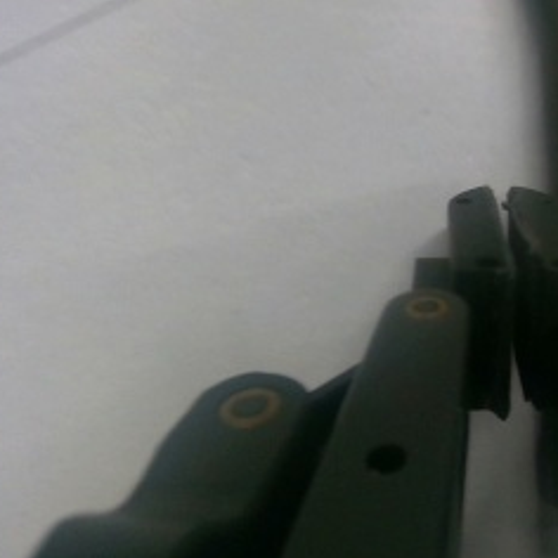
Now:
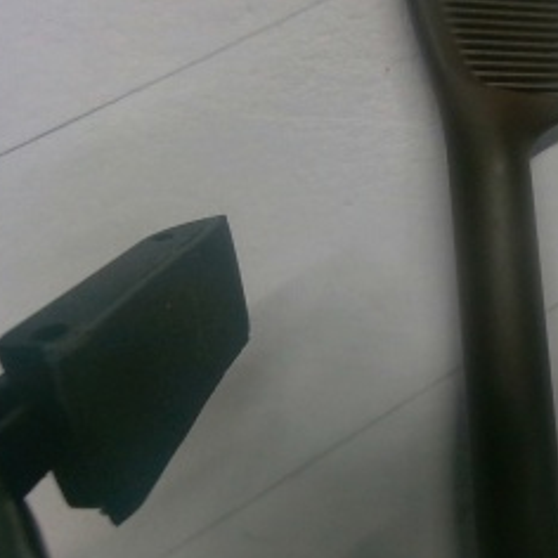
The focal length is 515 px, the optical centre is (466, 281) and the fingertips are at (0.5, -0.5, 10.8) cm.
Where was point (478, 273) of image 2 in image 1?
out of view
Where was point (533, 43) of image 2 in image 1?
out of view
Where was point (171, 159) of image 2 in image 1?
[226, 56]
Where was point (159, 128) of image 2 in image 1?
[210, 18]
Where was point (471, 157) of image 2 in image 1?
out of view
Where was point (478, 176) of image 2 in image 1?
out of view
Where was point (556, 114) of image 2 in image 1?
out of view
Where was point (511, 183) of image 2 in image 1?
out of view
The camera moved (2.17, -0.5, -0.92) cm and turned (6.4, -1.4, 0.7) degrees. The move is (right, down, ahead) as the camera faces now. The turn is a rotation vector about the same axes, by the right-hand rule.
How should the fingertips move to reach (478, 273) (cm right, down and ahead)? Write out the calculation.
Same point in image 1: out of view, so can't triangulate
Depth by eye ≈ 9.2 cm
Right of the camera = (x - centre x) × depth / focal length = (478 - 466) × 9.2 / 515 = 0.2 cm
Down from the camera = (y - centre y) × depth / focal length = (273 - 281) × 9.2 / 515 = -0.1 cm
From the fingertips = (right, down, depth) - fingertips = (0.2, -0.1, 9.2) - (0.5, -0.5, 10.8) = (-0.3, 0.4, -1.6) cm
Between the fingers? yes
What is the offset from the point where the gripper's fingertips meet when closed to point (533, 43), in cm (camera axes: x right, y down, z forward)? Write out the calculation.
Same point in image 1: out of view, so can't triangulate
Depth by eye ≈ 10.4 cm
Right of the camera = (x - centre x) × depth / focal length = (533 - 466) × 10.4 / 515 = 1.4 cm
Down from the camera = (y - centre y) × depth / focal length = (43 - 281) × 10.4 / 515 = -4.8 cm
From the fingertips = (right, down, depth) - fingertips = (1.4, -4.8, 10.4) - (0.5, -0.5, 10.8) = (0.9, -4.3, -0.4) cm
Between the fingers? no
